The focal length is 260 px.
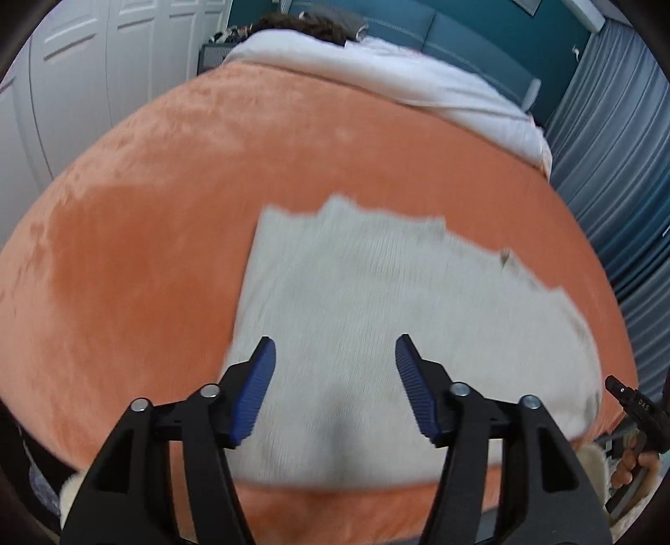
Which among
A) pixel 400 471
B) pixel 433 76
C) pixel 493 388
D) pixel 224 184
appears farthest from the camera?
pixel 433 76

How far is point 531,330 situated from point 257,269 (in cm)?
37.0

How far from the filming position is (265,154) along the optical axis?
0.334 meters

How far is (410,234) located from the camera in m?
0.315

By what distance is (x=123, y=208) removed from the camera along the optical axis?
217mm

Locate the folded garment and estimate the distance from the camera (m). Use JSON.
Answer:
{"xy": [377, 319], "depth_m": 0.230}

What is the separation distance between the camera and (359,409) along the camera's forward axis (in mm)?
178

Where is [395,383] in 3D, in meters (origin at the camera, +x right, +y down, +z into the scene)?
(0.051, 0.093, 0.198)

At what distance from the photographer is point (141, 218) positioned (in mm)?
219

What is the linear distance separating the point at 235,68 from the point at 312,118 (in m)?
0.480

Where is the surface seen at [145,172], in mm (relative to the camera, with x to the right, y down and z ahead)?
(-252, -134, 255)

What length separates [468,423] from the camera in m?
0.057

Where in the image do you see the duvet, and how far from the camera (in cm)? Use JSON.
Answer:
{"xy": [377, 67], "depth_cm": 68.3}

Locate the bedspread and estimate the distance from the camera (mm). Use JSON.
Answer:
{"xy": [168, 210], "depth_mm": 235}

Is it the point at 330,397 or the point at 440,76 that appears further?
the point at 440,76

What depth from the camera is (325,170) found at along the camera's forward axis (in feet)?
1.139

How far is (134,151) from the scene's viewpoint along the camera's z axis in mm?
270

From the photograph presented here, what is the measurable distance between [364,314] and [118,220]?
285 mm

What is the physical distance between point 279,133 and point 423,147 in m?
0.342

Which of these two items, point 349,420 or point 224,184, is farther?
point 224,184
